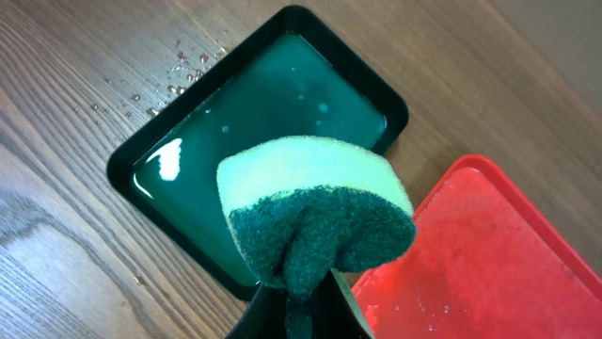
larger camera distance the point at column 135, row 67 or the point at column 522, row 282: the point at column 522, row 282
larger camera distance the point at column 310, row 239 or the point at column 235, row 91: the point at column 235, row 91
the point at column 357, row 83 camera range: 366 millimetres
